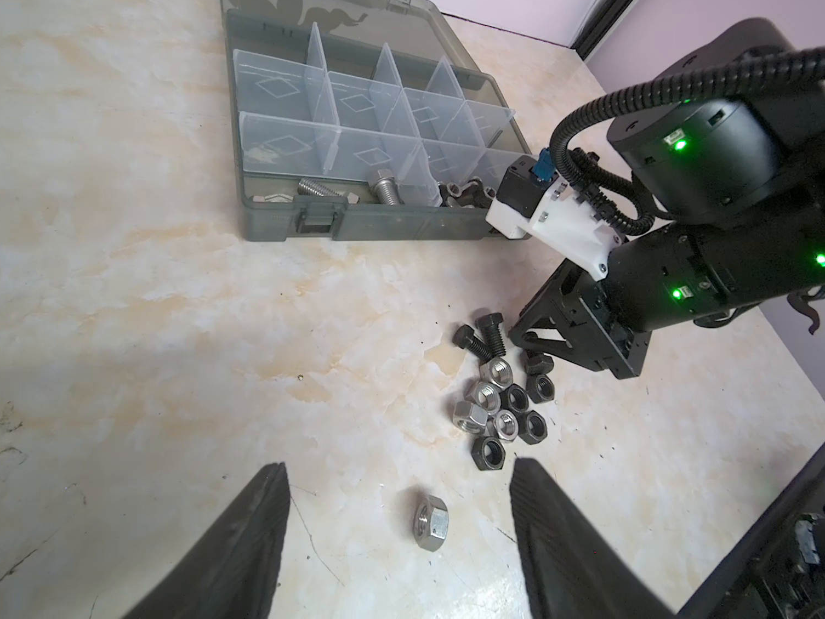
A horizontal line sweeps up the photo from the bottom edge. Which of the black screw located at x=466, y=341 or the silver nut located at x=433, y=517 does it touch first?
the silver nut
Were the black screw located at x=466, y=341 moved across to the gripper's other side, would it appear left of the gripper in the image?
yes
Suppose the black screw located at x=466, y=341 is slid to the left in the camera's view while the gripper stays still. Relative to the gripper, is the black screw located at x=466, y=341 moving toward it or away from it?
toward it
